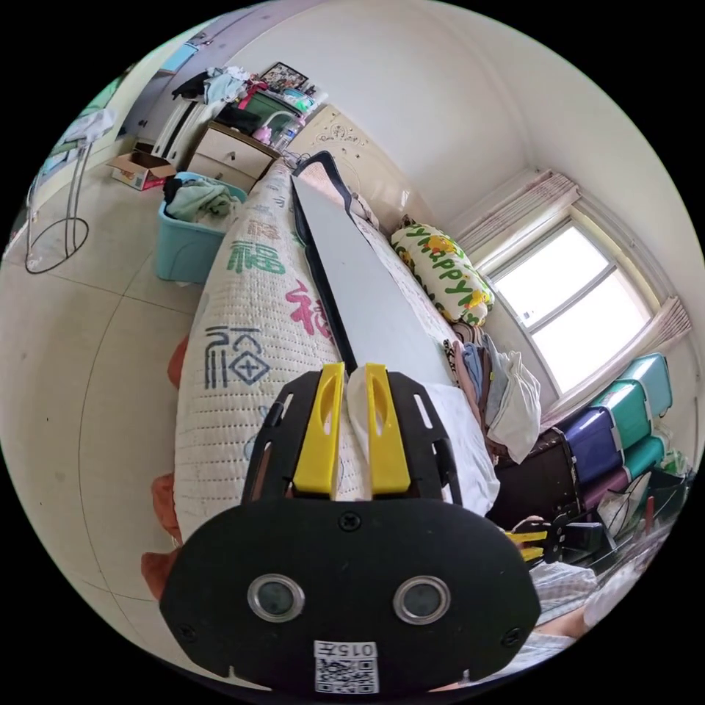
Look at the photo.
From where the picture was taken, the spot at pixel (427, 179) is about one hundred sixty-nine centimetres away.
The spot at pixel (268, 457) sits seven centimetres from the camera.
From where the picture was taken, the spot at pixel (438, 258) is about one hundred fifty-five centimetres away.
The spot at pixel (449, 362) is at a depth of eighty-one centimetres.
Going straight from the spot at pixel (296, 297) to the spot at pixel (449, 362) covers seventy-one centimetres.
Going straight from the spot at pixel (427, 179) to the spot at pixel (485, 419) covers two hundred forty-nine centimetres.
